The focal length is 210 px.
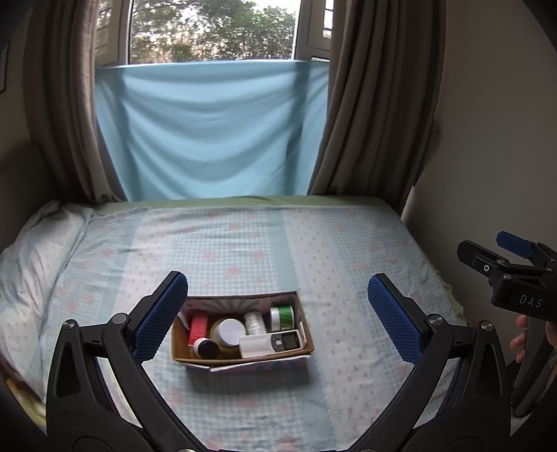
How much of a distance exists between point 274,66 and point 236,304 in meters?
0.977

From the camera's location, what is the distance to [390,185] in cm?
107.2

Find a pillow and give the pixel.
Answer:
[38,243]

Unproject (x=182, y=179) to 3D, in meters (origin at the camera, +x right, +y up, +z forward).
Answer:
(-0.540, 0.185, 1.106)

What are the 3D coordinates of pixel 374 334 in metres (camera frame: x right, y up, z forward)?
(0.282, -0.363, 0.514)

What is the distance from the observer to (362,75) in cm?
71.3

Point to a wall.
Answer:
(494, 139)

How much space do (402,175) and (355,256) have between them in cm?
59.0

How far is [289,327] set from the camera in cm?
49.2

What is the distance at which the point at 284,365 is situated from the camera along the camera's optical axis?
42.4 cm

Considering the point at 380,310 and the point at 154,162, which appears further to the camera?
the point at 154,162

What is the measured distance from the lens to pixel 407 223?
1095 mm

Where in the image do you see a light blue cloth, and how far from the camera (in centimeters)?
[212, 129], 97.5 centimeters

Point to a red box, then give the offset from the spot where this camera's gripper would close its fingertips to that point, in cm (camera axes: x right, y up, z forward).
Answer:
(198,329), offset (-20.4, -26.4, 33.2)

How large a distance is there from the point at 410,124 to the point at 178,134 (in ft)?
3.822

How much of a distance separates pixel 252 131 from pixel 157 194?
67.4cm

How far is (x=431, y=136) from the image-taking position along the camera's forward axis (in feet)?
2.750

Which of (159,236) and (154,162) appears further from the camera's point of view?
(154,162)

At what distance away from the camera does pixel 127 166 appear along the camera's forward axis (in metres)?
0.989

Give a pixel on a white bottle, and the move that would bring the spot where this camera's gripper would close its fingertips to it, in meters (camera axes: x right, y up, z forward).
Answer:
[255,323], offset (-0.060, -0.251, 0.363)

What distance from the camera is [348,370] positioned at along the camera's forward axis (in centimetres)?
43.2

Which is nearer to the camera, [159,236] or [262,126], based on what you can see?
[159,236]

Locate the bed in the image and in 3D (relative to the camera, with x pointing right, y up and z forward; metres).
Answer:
(279, 243), at (0.001, -0.115, 0.781)
